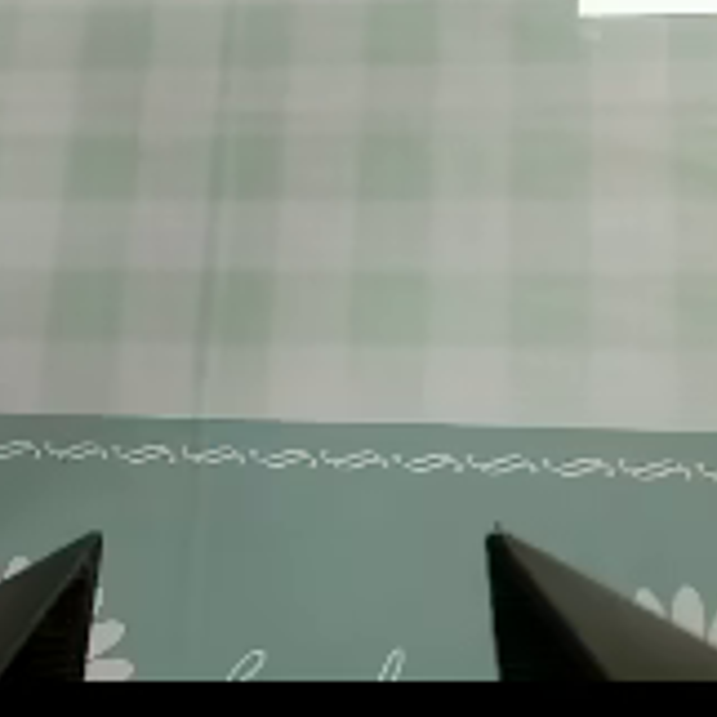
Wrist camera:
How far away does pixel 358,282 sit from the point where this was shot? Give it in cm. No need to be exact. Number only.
54

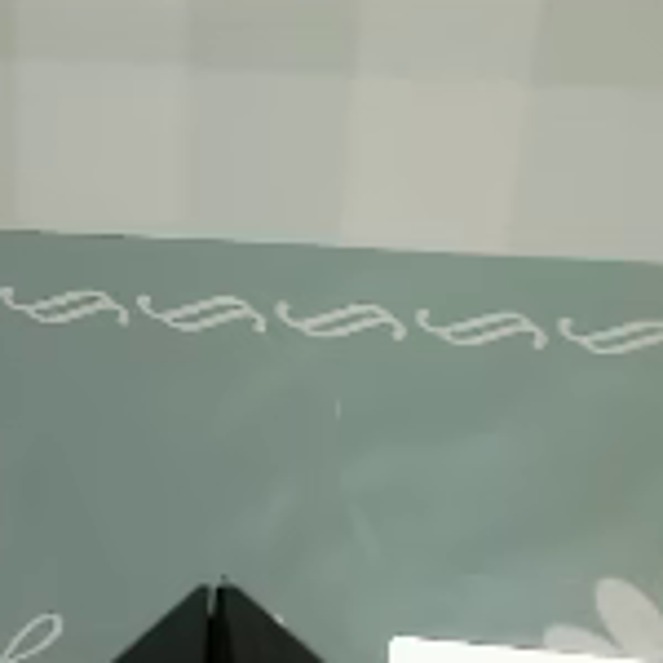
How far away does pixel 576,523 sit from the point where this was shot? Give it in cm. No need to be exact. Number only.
31

